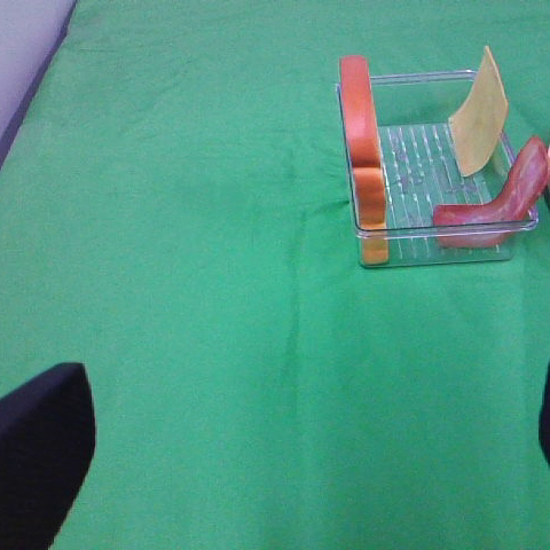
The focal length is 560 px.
**Figure out the three-component gripper-frame offset to the cheese slice @ <477, 123>. I need it in centimetres. A rough figure will do.**
15 centimetres right, 0 centimetres up and 40 centimetres forward

